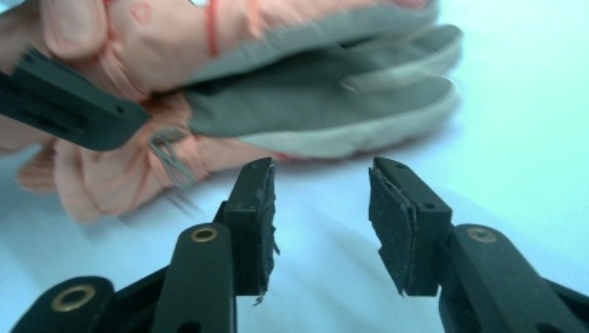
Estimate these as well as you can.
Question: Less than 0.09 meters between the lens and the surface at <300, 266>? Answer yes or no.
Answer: no

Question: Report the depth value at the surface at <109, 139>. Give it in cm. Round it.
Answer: 11 centimeters

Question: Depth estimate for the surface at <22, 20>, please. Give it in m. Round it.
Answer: 0.11 meters

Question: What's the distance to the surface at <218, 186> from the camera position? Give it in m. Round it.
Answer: 0.17 meters

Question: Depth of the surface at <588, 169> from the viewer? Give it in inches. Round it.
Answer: 6 inches

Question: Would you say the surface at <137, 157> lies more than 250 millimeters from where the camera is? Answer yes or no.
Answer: no

